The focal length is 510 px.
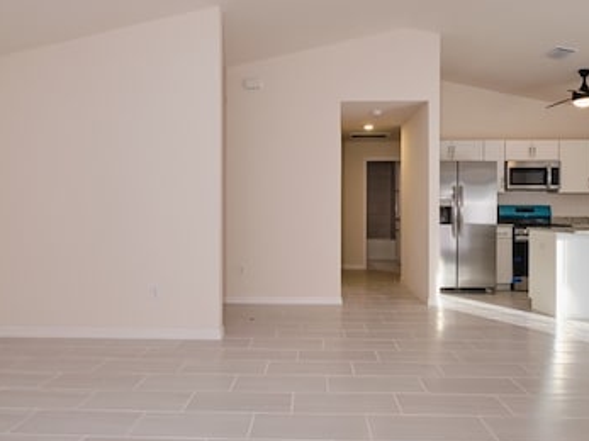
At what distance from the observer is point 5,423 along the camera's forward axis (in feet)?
8.46

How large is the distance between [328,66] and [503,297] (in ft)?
11.7

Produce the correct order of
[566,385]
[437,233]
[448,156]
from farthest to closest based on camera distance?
[448,156]
[437,233]
[566,385]

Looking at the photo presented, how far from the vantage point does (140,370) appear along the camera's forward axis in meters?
3.43

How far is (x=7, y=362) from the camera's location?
3.65 metres

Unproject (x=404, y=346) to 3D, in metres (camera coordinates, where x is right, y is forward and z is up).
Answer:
(0.87, 3.99, -0.99)

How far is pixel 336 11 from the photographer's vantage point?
15.5ft

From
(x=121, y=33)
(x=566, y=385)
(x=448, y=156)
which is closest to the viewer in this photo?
(x=566, y=385)

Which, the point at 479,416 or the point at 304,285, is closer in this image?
the point at 479,416

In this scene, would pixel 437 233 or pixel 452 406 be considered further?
pixel 437 233

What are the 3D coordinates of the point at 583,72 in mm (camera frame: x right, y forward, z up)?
(3570, 6173, 1835)

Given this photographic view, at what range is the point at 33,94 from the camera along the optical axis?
4.34 metres

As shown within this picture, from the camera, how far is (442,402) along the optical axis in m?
2.80

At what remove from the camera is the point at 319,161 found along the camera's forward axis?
19.2ft

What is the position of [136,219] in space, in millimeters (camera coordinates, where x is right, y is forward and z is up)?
(-1310, 4299, 9)

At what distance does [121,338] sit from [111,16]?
8.51ft

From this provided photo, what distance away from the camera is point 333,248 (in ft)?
19.3

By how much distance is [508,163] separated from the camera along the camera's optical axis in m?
7.16

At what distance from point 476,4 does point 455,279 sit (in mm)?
3505

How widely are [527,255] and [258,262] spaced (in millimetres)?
3704

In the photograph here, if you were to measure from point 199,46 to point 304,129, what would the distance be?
1.90 metres

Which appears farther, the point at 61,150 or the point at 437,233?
the point at 437,233

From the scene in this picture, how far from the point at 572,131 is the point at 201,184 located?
615 cm
